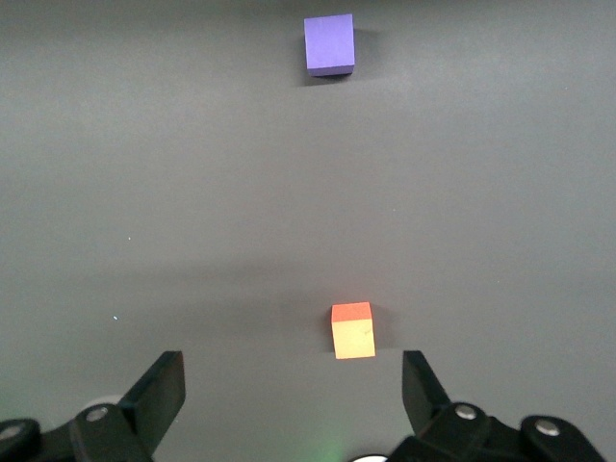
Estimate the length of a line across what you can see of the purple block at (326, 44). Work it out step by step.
Real size ≈ 6.0 cm
Edges: (306, 46), (353, 43)
Size in pixels = √((353 − 306)² + (46 − 43)²) = 47 px
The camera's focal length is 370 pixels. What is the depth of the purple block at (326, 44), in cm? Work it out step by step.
Depth = focal length × real size ÷ size in pixels = 370 × 6.0 ÷ 47 = 47.2 cm
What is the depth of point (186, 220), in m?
0.601
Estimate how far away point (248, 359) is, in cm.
65.1
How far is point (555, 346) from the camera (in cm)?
60.3
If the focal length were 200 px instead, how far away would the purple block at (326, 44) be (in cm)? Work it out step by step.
Depth = focal length × real size ÷ size in pixels = 200 × 6.0 ÷ 47 = 25.5 cm
